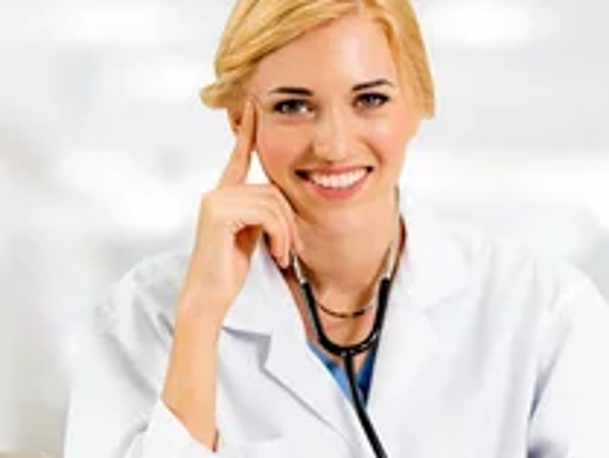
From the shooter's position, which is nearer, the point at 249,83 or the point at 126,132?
the point at 249,83

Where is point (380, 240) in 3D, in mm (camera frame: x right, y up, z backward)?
(87, -13, -2656)

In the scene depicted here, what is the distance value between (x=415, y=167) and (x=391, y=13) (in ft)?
7.16

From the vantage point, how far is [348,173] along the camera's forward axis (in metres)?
2.57

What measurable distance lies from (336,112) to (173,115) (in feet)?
7.51

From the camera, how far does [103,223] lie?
190 inches

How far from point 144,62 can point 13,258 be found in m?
0.49

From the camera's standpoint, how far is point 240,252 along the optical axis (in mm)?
2498

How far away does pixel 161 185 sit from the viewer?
481 centimetres

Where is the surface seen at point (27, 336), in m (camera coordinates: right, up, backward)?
(-0.57, -0.22, -4.83)

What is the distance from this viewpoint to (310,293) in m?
2.65

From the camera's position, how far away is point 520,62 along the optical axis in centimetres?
480

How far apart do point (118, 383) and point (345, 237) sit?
0.30 m

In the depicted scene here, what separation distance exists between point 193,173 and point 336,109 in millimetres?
2278

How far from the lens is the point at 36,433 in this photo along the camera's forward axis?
4794 mm

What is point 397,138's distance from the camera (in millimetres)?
2599

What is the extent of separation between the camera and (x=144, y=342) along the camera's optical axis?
8.52 feet

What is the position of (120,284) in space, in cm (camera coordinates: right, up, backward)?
(-21, -6, -267)

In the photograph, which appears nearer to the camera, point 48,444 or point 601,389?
point 601,389

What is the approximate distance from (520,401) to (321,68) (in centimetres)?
44

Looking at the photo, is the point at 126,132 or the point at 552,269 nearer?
the point at 552,269
